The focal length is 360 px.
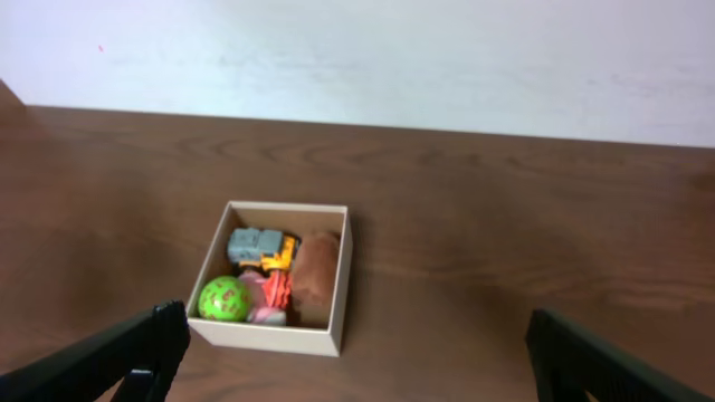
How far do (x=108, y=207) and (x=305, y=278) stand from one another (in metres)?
0.474

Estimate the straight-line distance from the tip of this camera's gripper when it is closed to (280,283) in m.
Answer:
0.431

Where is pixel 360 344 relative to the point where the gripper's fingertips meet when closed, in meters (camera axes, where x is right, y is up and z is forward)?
(0.009, -0.170, 0.416)

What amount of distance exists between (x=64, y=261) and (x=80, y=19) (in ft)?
1.569

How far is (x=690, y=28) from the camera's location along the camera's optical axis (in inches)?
21.68

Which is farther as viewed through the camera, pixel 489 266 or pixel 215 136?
pixel 215 136

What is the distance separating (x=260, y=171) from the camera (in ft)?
2.410

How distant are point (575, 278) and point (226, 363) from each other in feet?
1.742

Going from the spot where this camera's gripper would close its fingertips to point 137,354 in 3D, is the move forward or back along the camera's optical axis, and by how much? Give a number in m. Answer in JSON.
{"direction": "back", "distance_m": 0.020}

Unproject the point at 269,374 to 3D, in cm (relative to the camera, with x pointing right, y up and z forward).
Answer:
(-11.6, -24.1, 49.6)

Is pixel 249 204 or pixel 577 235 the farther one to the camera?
pixel 577 235

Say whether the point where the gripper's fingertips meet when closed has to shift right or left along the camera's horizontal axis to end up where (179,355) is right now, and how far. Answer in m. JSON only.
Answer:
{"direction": "left", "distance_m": 0.046}

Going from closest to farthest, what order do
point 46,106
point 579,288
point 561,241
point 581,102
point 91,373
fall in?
point 91,373
point 579,288
point 561,241
point 581,102
point 46,106

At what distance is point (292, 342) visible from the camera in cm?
46.8

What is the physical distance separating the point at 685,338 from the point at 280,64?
0.778 metres

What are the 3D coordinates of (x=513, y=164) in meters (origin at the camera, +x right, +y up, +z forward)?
(0.307, 0.067, 0.698)

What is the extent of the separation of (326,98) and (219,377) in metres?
0.542

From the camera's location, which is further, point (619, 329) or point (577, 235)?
point (577, 235)

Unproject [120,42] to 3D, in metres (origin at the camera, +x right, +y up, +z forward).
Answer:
(-0.486, 0.325, 0.745)

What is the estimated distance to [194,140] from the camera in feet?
2.658

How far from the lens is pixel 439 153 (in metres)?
0.733

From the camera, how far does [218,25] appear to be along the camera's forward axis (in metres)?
0.673

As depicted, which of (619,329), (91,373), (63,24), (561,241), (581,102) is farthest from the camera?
(63,24)

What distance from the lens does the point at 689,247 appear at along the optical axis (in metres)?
0.565

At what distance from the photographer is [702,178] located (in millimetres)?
646

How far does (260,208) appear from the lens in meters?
0.556

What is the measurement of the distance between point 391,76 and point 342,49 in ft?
0.345
